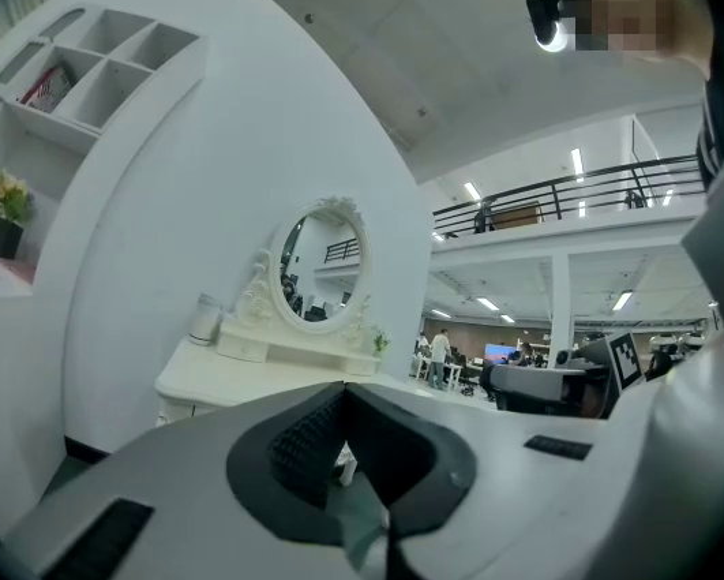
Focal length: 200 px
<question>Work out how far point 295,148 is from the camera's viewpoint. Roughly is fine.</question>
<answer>About 0.91 metres</answer>
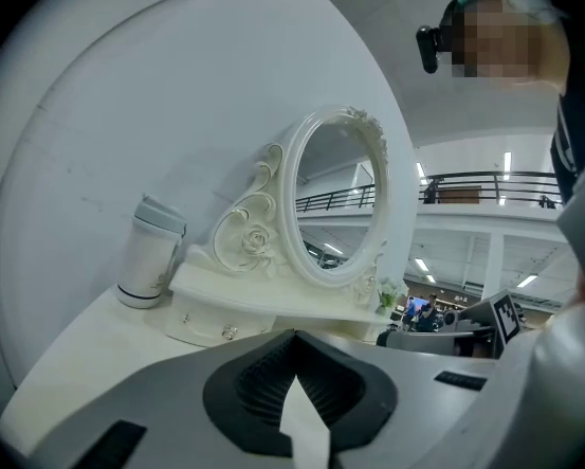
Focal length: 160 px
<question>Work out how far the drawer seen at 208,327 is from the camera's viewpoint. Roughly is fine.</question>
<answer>About 0.19 metres</answer>
